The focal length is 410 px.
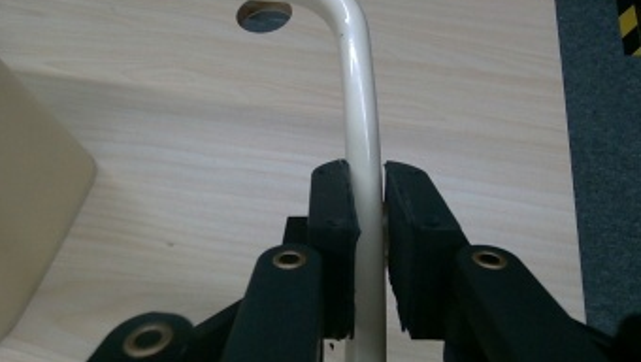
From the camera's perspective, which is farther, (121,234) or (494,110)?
(494,110)

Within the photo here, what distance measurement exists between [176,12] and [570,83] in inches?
43.62

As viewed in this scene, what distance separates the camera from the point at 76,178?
27.5cm

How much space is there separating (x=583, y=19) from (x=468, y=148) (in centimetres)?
125.8

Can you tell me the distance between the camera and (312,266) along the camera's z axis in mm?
70

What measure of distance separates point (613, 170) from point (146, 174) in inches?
42.62

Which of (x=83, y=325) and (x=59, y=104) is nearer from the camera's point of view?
(x=83, y=325)

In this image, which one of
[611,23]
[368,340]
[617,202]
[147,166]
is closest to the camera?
[368,340]

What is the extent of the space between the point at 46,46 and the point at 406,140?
1.060ft

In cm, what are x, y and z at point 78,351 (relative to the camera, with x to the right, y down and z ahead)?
(-13.8, 9.7, 23.9)

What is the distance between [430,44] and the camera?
1.095 ft

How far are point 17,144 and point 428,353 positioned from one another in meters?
0.25

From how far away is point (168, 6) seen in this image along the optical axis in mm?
376

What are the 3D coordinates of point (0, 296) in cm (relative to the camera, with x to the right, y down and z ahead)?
(-17.9, 6.5, 23.5)

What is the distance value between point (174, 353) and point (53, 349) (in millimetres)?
239

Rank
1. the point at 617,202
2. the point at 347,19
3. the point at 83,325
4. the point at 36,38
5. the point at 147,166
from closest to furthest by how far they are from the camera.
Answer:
the point at 347,19, the point at 83,325, the point at 147,166, the point at 36,38, the point at 617,202

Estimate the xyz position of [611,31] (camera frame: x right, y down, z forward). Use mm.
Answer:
(875, -450, 1185)

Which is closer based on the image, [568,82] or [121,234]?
[121,234]

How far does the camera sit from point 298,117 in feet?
1.01

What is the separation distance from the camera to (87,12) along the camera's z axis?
380mm

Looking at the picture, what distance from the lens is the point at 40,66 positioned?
34.8 centimetres

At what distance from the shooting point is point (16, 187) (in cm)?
22.9

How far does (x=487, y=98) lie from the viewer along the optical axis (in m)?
0.30
